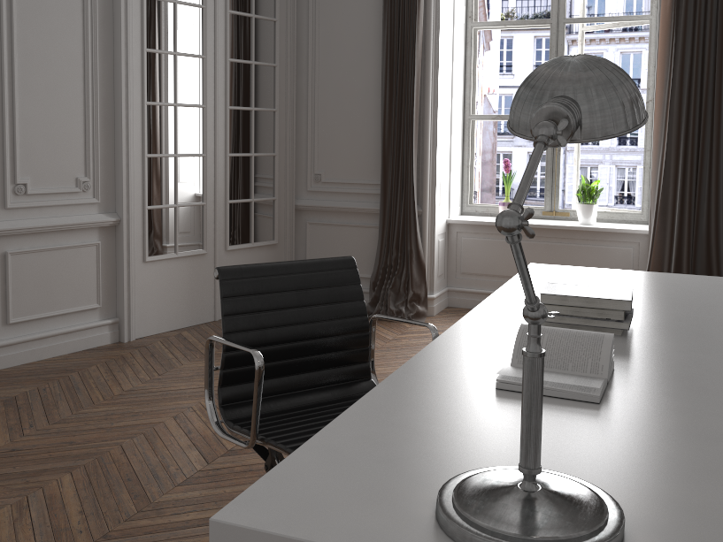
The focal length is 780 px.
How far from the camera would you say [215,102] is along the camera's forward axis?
532 cm

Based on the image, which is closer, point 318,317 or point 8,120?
point 318,317

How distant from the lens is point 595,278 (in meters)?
3.20

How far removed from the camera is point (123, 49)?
4.67 meters

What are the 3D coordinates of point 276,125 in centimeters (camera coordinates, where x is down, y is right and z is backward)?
(-110, -64, -581)

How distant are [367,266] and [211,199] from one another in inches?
51.9

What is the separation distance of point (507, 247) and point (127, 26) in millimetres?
3118

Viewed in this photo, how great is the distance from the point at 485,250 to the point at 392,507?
193 inches

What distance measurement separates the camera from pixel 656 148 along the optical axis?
5.00 meters

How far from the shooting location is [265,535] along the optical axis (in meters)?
1.14

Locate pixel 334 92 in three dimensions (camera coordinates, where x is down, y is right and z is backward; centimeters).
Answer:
(-137, -21, -589)

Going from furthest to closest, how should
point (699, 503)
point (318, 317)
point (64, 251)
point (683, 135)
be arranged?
point (683, 135) → point (64, 251) → point (318, 317) → point (699, 503)

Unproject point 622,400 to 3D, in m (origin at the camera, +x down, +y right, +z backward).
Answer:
(0.28, 0.56, -1.71)

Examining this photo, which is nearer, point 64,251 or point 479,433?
point 479,433

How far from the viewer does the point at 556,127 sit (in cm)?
110

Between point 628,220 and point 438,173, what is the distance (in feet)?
4.90

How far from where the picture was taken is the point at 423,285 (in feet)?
18.8

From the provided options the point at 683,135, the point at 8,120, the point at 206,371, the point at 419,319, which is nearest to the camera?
the point at 206,371

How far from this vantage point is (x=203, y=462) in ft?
10.5

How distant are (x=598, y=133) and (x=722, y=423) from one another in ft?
2.42

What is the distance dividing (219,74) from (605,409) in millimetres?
4301

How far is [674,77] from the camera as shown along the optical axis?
4899 millimetres

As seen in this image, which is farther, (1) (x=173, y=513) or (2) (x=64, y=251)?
(2) (x=64, y=251)
